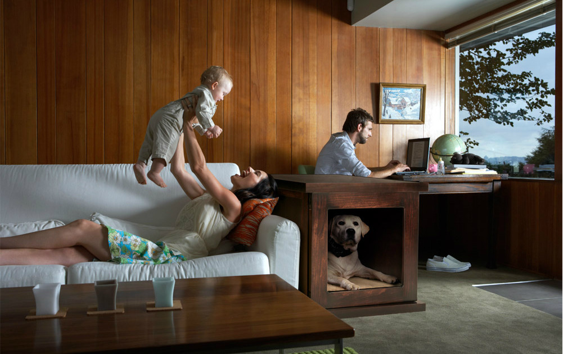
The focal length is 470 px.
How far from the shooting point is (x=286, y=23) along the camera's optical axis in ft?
13.0

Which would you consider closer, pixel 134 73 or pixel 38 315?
pixel 38 315

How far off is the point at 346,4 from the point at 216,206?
2.56 metres

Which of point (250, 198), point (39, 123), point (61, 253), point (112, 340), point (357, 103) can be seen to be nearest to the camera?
point (112, 340)

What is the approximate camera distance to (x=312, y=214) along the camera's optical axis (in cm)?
224

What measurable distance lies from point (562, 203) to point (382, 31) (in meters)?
2.08

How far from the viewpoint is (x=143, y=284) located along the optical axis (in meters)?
1.61

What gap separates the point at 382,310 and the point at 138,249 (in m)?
1.25

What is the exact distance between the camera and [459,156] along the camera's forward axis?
370 cm

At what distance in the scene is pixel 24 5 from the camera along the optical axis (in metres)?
3.43

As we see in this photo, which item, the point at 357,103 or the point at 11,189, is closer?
the point at 11,189

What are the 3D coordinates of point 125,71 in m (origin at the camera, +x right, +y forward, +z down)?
(-1.20, 3.63, -0.82)

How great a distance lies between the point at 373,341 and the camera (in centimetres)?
207

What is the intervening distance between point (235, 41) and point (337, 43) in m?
0.90

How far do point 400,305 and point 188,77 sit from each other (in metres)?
2.38

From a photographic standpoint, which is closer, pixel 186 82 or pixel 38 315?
pixel 38 315

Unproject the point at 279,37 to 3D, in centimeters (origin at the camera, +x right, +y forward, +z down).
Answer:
(-1, 394, -117)

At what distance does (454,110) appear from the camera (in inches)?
171

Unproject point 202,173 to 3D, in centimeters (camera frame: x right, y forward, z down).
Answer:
(-37, 219, -2)

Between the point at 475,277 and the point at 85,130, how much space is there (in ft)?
10.00

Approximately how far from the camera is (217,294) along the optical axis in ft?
4.84

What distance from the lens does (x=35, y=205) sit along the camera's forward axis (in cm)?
256

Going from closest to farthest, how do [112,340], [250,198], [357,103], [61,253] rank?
[112,340] < [61,253] < [250,198] < [357,103]
